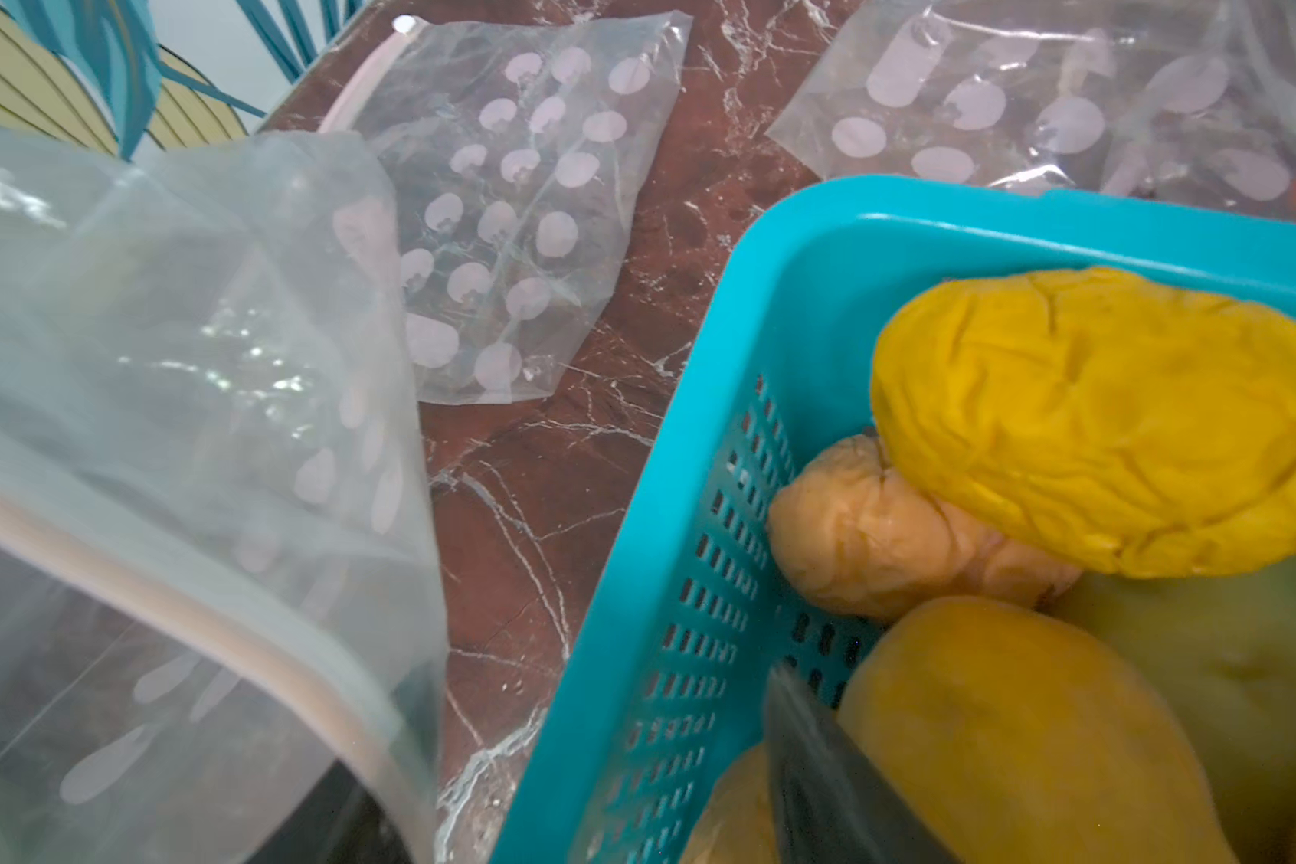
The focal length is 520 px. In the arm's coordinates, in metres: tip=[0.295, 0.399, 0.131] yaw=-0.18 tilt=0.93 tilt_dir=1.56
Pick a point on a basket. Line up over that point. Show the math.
Basket: pixel (698, 616)
Spot straight below the gripper: (611, 690)
Gap right in the picture ≈ 0.017 m
Gap up in the picture ≈ 0.014 m
Picture right, in the arm's axes = (cos(yaw), sin(yaw)) = (cos(-0.18), sin(-0.18)) = (0.984, -0.179)
Picture up, in the arm's axes = (-sin(yaw), cos(yaw)) = (0.179, 0.984)
Move = gap right × picture right + gap up × picture up = 0.017 × (0.984, -0.179) + 0.014 × (0.179, 0.984) = (0.019, 0.011) m
Goal = tip + move = (0.295, 0.399) + (0.019, 0.011) = (0.314, 0.410) m
Distance to move = √(0.019² + 0.011²) = 0.022 m
Lined up already (within 0.02 m)? 0.022 ≥ 0.02, so no
